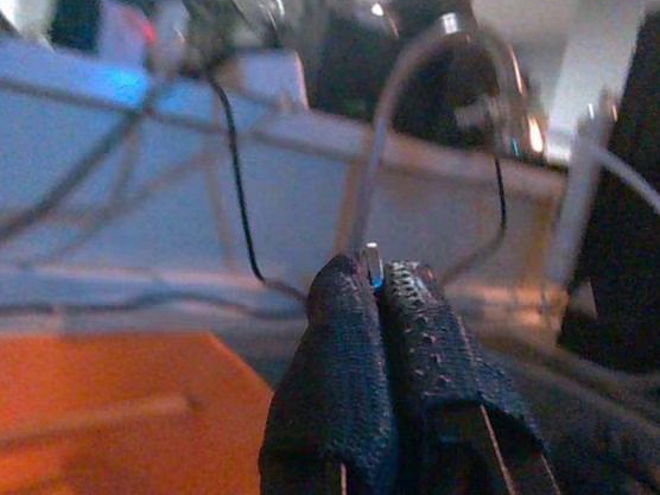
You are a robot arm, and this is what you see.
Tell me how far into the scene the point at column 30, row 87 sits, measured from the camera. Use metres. About 0.395 m
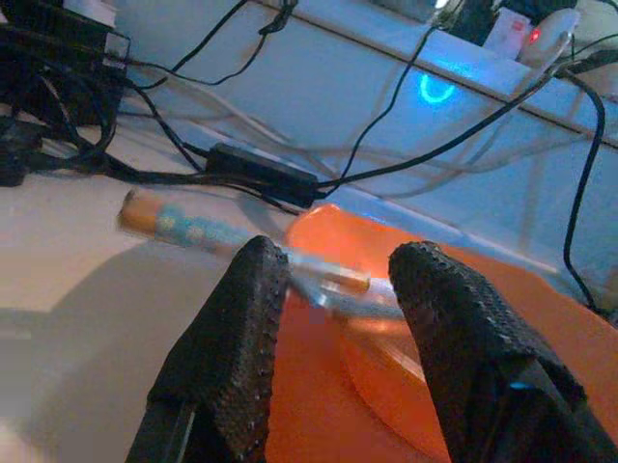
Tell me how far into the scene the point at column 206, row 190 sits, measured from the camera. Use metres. About 0.378 m
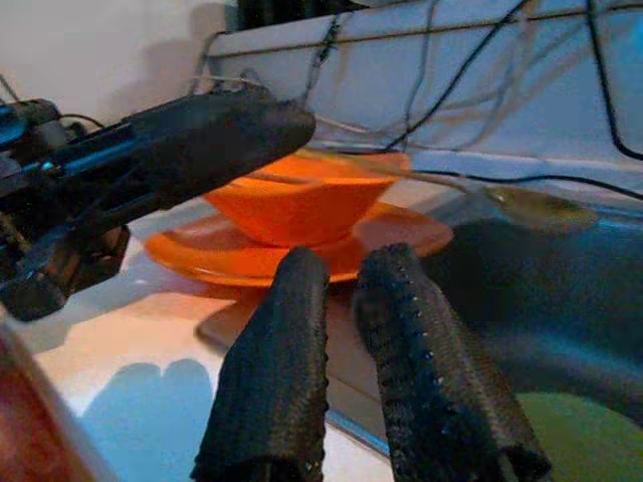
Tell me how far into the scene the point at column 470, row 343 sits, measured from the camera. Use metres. About 0.068 m
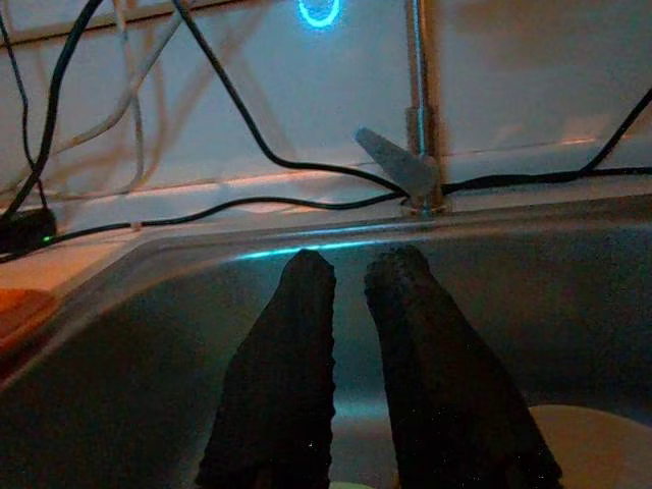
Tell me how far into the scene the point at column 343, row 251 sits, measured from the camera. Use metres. About 0.331 m
